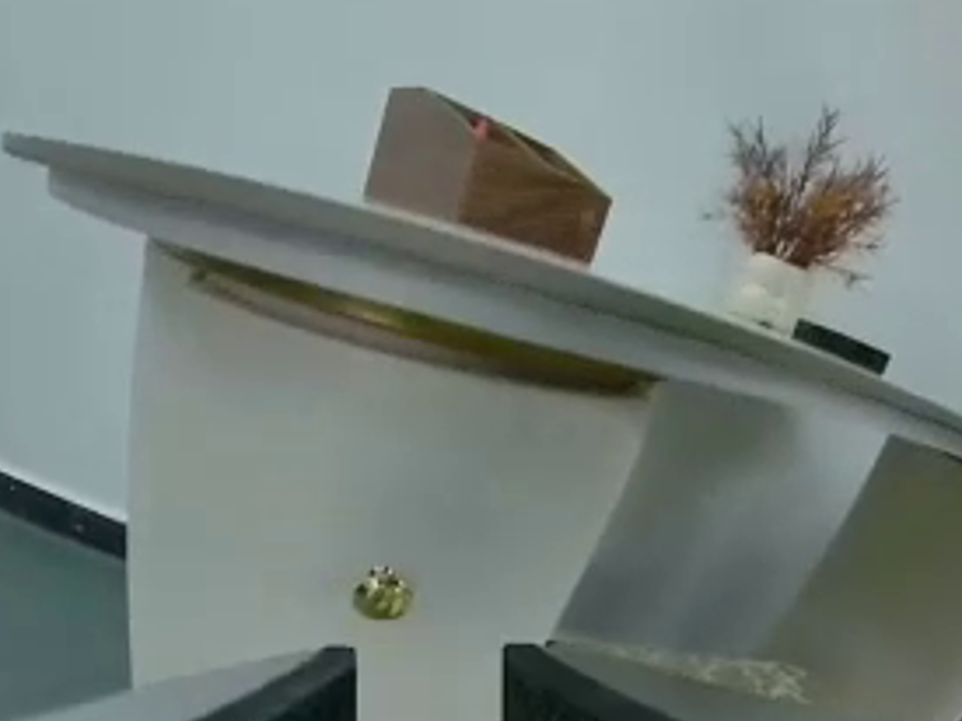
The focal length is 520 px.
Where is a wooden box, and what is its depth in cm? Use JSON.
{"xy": [449, 162], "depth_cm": 42.7}
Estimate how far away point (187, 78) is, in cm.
69.7
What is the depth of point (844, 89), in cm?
63.5
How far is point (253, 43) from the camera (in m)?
0.68
